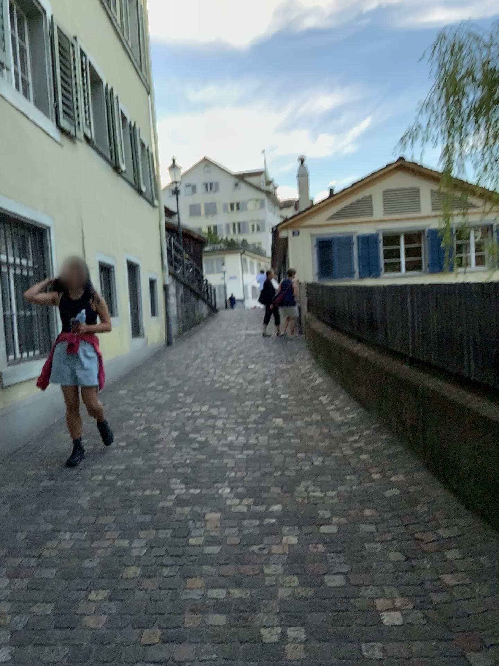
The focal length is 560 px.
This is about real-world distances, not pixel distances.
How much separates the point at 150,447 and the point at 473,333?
289 centimetres

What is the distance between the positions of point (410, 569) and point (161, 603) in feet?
4.01

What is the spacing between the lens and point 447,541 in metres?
3.01

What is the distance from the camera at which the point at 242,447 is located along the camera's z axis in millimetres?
4848

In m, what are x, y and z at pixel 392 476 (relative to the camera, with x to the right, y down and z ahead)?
(1.03, 1.07, 3.97)

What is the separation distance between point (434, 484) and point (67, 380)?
9.28 feet

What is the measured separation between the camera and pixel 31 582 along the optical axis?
2717 millimetres

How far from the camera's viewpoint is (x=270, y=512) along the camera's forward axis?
11.4 feet

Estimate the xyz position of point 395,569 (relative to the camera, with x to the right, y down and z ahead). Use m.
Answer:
(0.73, 1.21, 2.77)

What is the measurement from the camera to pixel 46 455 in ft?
15.2

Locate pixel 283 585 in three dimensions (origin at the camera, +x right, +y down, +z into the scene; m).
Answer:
(0.17, 1.24, 2.66)

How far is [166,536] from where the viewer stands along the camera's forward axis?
318 centimetres

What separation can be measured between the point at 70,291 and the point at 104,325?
0.38 m

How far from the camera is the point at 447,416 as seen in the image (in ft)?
11.4

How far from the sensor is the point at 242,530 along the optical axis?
3234 millimetres

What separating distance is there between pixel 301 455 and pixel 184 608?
2.22m

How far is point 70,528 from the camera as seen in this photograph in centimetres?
331
